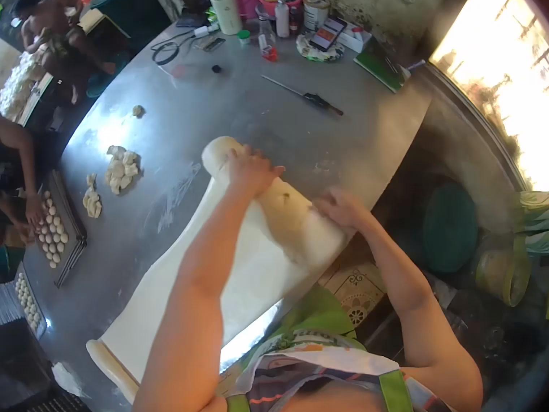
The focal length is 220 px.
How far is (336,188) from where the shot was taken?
0.57 metres

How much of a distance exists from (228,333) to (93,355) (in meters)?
0.62

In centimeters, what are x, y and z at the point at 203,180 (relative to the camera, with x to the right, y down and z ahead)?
(-20.9, -7.5, 62.8)

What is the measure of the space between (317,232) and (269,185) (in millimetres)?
157

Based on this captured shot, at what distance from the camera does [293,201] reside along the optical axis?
0.52 meters

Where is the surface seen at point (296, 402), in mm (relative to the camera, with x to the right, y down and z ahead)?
(34, 233, 186)

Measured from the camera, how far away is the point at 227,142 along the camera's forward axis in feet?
1.77

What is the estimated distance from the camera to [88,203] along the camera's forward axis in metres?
0.60

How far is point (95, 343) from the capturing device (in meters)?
0.54

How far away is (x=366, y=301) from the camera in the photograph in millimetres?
1385

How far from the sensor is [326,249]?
1.525 ft

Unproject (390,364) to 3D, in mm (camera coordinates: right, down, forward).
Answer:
(157, 204, 205)

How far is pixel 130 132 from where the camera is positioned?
65.8 cm

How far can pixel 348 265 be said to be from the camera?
1.40 meters
